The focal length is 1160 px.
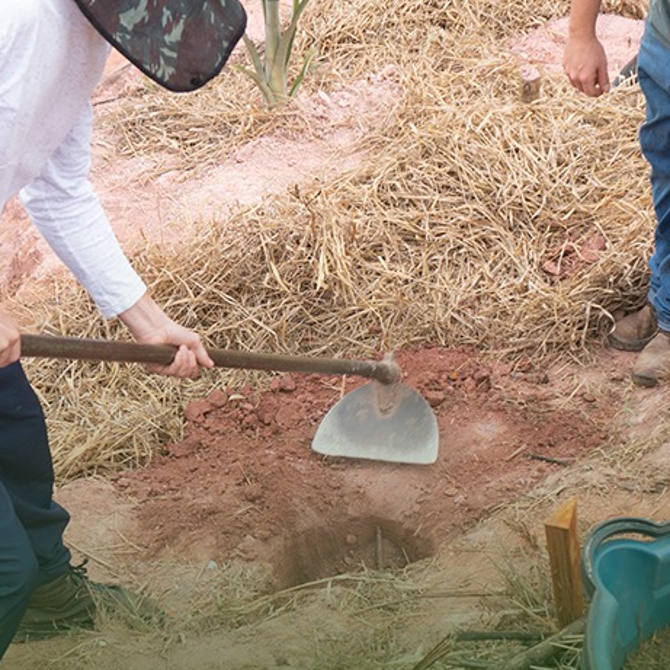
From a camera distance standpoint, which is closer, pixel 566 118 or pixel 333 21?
pixel 566 118

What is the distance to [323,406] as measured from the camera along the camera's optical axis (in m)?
3.42

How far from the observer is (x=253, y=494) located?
10.4 ft

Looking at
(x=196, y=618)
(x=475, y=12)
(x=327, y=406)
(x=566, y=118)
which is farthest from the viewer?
(x=475, y=12)

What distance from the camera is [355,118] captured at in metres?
4.64

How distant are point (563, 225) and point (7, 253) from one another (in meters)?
2.12

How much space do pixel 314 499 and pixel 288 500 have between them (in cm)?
7

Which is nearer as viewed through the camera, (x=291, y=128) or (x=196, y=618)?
(x=196, y=618)

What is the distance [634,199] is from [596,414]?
989 mm

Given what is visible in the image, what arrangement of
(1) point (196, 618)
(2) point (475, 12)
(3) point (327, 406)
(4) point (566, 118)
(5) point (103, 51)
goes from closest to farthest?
(5) point (103, 51) < (1) point (196, 618) < (3) point (327, 406) < (4) point (566, 118) < (2) point (475, 12)

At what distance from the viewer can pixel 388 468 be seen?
10.4 feet

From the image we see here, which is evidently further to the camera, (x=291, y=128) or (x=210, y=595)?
(x=291, y=128)

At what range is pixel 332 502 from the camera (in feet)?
10.3

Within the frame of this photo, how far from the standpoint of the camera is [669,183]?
3.03 meters

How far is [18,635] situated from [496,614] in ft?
3.61

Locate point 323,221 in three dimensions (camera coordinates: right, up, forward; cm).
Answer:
(-4, 38, 386)

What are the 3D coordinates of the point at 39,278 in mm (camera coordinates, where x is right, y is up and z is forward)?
(-1042, 202, 4186)

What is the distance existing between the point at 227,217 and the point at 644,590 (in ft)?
8.51

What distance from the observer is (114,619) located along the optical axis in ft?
8.86

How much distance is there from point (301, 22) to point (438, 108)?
48.1 inches

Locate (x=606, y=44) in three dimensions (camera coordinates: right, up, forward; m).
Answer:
(1.13, 1.21, 4.78)

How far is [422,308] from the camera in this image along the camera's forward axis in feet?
11.9

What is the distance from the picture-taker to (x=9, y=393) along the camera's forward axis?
223 centimetres
